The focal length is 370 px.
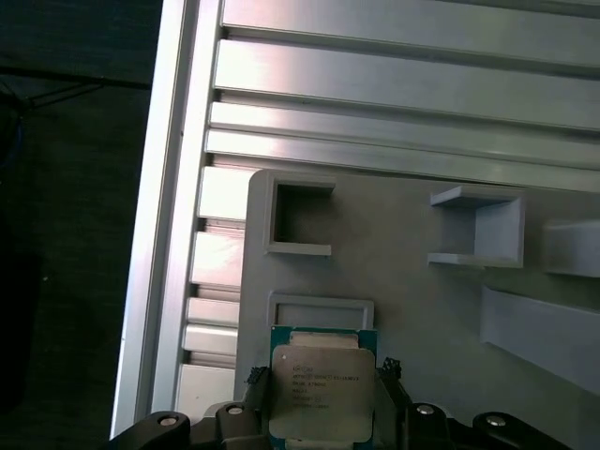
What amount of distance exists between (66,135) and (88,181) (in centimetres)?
15.4

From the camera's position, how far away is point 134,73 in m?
1.083

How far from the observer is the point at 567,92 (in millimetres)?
228

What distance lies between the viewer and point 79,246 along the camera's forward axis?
41.78 inches

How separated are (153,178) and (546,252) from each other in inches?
9.33

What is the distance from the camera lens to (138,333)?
8.71 inches

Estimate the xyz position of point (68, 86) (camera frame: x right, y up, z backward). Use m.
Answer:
(-0.639, 0.399, -1.022)

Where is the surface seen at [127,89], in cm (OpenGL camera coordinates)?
(-50.3, 41.2, -108.0)

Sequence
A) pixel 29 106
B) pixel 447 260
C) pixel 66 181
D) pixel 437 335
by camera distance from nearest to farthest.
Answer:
pixel 447 260
pixel 437 335
pixel 29 106
pixel 66 181

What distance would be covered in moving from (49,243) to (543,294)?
47.63 inches

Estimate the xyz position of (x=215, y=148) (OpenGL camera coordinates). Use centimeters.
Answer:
(-5.1, 5.0, -22.6)

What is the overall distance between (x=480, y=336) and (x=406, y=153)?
0.383 ft

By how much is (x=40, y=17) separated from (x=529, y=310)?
4.732 ft

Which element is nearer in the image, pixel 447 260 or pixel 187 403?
pixel 447 260

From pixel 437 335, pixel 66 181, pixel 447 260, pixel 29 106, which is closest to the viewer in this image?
pixel 447 260

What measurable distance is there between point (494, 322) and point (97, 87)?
3.833 feet

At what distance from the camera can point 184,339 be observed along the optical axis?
223mm

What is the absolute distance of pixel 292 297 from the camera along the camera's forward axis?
20.6 cm

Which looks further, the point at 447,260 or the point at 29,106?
the point at 29,106

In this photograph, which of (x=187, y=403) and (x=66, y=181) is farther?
(x=66, y=181)

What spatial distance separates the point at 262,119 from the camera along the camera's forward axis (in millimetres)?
227

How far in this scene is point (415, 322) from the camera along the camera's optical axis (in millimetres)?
216

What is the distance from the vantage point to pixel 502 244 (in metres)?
0.189
